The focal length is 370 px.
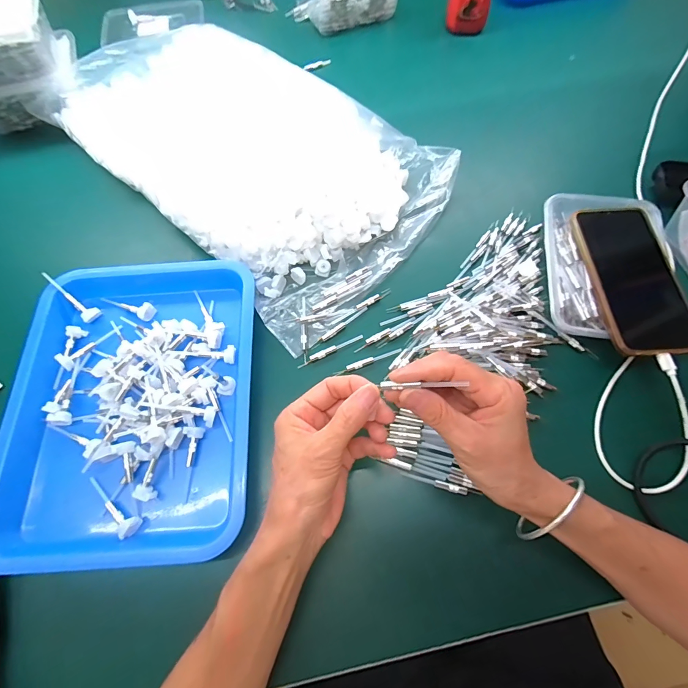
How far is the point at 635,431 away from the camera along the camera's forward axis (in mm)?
339

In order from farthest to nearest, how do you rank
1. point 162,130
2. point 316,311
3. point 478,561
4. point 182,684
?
point 162,130 → point 316,311 → point 478,561 → point 182,684

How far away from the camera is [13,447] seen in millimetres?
335

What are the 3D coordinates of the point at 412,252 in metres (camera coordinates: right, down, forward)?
(0.081, -0.107, 0.436)

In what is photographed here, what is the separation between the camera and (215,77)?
0.51m

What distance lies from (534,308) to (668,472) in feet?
0.60

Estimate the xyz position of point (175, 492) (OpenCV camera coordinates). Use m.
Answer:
(-0.154, 0.135, 0.338)

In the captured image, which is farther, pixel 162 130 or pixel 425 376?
pixel 162 130

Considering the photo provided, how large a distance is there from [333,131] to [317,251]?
0.18 meters

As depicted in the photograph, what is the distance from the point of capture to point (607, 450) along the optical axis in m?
0.34

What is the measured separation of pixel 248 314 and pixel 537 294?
1.013ft

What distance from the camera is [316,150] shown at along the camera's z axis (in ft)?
1.54

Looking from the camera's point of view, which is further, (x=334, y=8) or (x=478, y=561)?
(x=334, y=8)

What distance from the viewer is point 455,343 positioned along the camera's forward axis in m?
0.36

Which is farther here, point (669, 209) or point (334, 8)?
point (334, 8)

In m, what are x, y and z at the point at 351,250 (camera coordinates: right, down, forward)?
(0.008, -0.109, 0.435)

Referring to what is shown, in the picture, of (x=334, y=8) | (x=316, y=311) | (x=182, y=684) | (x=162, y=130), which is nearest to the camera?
(x=182, y=684)

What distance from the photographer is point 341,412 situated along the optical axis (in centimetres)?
25.5

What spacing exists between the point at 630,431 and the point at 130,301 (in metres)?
0.52

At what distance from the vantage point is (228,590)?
245mm

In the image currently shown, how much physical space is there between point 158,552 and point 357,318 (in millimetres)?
275

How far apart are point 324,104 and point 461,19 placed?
1.012 ft

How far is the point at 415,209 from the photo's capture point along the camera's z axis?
1.479ft
